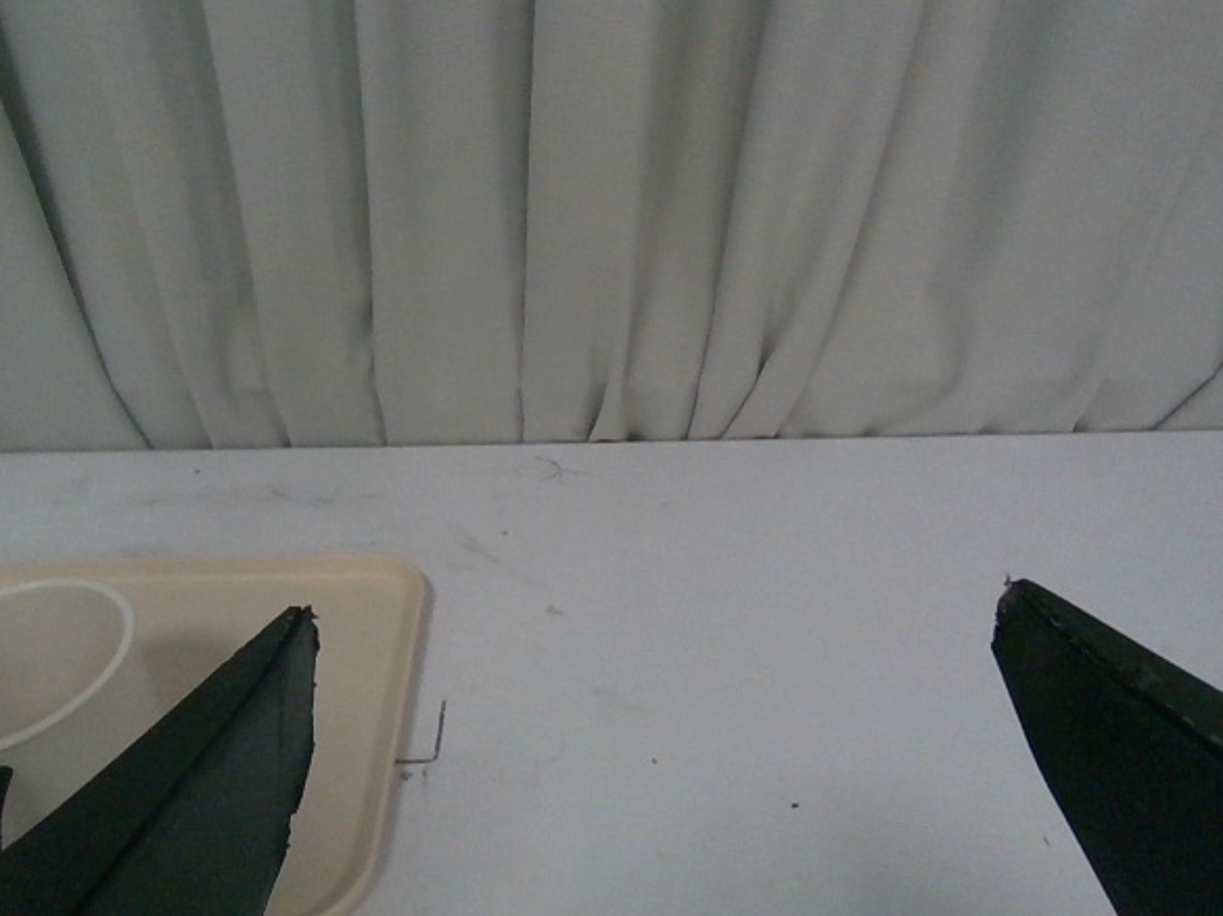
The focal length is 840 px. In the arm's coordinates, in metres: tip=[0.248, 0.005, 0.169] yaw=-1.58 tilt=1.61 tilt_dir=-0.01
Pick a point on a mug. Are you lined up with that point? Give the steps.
Mug: at (26, 676)
Going straight down, the gripper lands: below the picture
Error right in the picture ≈ -0.254 m
Error up in the picture ≈ 0.200 m
Picture right, in the arm's axes = (cos(yaw), sin(yaw)) = (cos(-1.58), sin(-1.58)) = (-0.009, -1.000)
Picture up, in the arm's axes = (-sin(yaw), cos(yaw)) = (1.000, -0.009)
Move = error right * picture right + error up * picture up = -0.254 * (-0.009, -1.000) + 0.200 * (1.000, -0.009) = (0.202, 0.252) m
Goal = tip + move = (0.248, 0.005) + (0.202, 0.252) = (0.450, 0.257) m
Distance to move = sqrt(0.202^2 + 0.252^2) = 0.323 m
Lined up (within 0.02 m)? 0.323 >= 0.02, so no
